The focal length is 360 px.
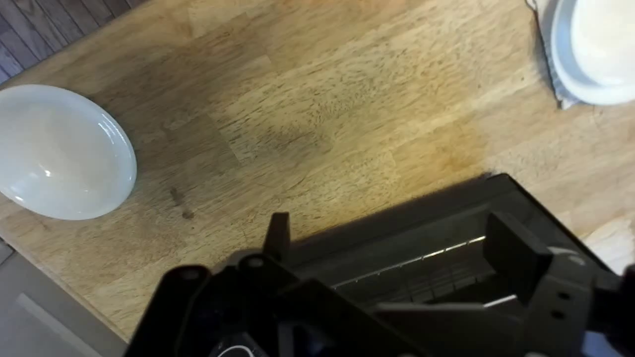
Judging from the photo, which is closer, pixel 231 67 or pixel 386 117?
pixel 231 67

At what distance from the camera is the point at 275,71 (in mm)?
357

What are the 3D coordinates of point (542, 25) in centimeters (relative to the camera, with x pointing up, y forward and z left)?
(15.2, 35.5, -21.7)

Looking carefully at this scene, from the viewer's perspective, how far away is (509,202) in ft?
1.22

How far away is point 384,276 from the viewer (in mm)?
385

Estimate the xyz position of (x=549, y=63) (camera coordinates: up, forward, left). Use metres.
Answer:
(0.120, 0.370, -0.233)

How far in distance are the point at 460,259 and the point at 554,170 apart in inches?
6.27

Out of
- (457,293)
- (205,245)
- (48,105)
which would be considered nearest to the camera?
(48,105)

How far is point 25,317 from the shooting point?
125.3 centimetres

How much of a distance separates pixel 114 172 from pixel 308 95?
0.21 metres

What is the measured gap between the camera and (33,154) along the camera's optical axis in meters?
0.35

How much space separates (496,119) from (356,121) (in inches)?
6.11

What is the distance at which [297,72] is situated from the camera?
359 mm

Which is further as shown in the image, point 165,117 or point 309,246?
point 309,246

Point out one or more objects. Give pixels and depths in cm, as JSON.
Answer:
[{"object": "white bowl", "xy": [69, 153], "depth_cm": 36.0}, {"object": "plate", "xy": [575, 84], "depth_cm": 38.0}]

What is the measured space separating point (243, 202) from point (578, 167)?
401 millimetres

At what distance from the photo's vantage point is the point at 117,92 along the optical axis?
1.147 ft

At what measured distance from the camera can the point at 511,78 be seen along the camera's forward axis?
14.93 inches
